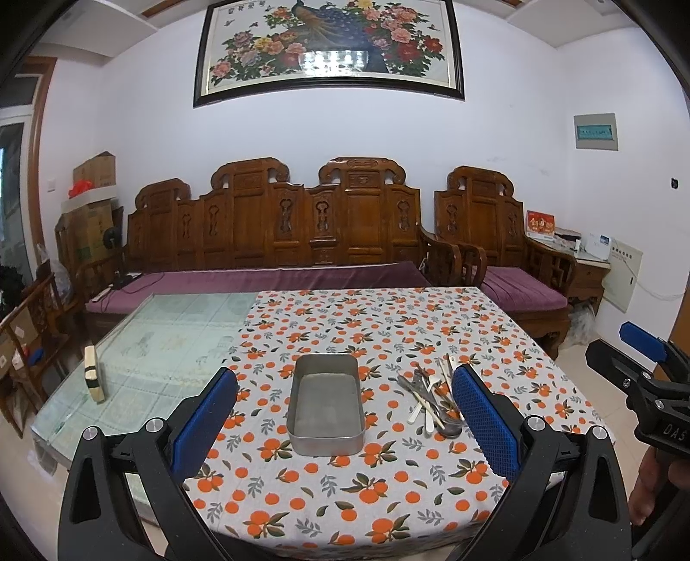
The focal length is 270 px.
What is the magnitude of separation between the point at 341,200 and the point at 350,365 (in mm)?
1206

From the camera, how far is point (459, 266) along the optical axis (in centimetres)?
102.0

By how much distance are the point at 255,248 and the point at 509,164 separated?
182.5 cm

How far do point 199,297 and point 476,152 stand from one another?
1.80 meters

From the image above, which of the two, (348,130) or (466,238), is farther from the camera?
(466,238)

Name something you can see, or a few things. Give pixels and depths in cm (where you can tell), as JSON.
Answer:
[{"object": "glass-topped table", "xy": [164, 332]}, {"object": "carved wooden sofa", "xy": [276, 242], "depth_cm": 154.3}, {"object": "empty grey metal tray", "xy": [327, 410], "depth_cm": 45.7}, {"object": "small cream block", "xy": [94, 380]}, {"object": "orange-print tablecloth", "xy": [380, 328], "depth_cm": 72.1}]

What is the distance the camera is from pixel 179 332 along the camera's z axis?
691 millimetres

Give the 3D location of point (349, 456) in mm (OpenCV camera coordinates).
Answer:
(9, 260, 366)

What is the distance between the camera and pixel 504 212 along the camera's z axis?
59.66 inches

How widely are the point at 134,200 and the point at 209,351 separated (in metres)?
1.75

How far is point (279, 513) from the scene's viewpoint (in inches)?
10.50

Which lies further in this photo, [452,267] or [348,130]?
[348,130]

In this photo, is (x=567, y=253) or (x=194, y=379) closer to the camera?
(x=194, y=379)

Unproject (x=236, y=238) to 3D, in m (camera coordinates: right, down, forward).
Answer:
(-0.670, -0.342, 1.534)

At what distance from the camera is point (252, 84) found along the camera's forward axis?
1.23 m

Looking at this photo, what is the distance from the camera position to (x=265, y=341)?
0.66 m

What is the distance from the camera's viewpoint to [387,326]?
731 mm

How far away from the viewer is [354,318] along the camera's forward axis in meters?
0.78
